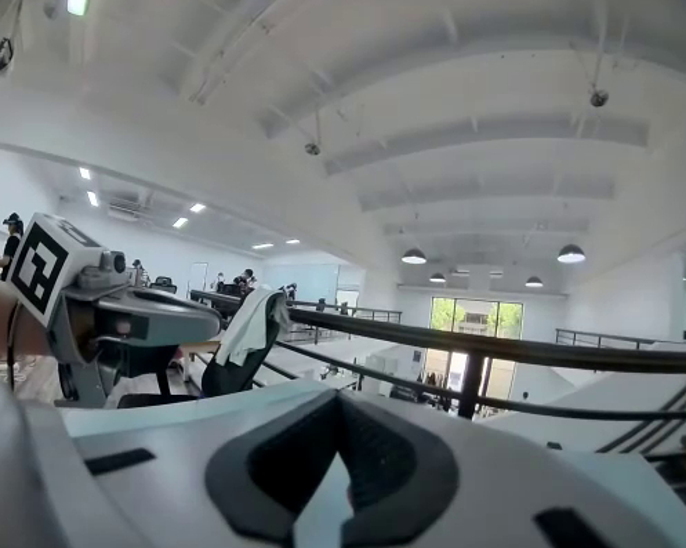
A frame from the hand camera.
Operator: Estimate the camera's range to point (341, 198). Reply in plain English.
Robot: Looking through the camera, point (341, 198) is about 4.75 m away.
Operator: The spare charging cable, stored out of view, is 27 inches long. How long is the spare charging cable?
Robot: The spare charging cable is 27 inches long.
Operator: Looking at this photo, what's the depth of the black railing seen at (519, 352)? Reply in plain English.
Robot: In this image, the depth of the black railing seen at (519, 352) is roughly 0.55 m.
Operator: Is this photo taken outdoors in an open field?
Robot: No, it's indoors.
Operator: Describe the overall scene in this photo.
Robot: A wide-angle view looks across a bright, white-walled interior with a high curved ceiling and an upper level bordered by dark railings. Gripper hardware fills the foreground, with a similar grey device carrying a black-and-white marker at the left. People are visible in the background on the left, and tall windows show greenery outside.
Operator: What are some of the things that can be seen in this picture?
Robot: In view are gripper jaws, a black-and-white square marker, a chair with a pale cloth over it, dark railings, hanging lamps, people and tall windows.
